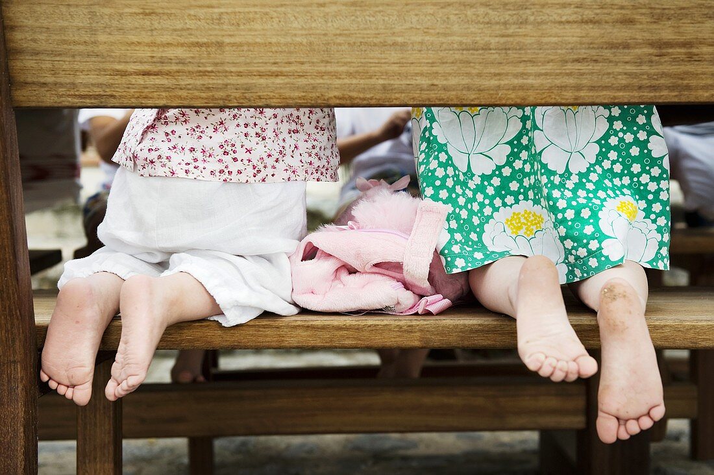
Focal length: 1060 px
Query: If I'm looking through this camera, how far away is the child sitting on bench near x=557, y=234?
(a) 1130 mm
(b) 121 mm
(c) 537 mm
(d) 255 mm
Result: a
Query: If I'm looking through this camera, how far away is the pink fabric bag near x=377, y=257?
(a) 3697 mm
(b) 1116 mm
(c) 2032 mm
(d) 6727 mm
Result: b
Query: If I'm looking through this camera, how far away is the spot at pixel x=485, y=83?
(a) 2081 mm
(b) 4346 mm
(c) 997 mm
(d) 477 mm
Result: c
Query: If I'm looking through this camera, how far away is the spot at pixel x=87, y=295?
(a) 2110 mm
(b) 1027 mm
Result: b
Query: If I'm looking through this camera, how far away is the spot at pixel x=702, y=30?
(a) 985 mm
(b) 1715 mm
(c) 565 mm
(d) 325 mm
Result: a
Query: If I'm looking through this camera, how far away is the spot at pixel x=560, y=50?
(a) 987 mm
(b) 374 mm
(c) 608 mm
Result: a
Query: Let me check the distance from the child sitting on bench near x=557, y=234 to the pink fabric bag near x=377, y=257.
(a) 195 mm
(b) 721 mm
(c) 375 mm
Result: a
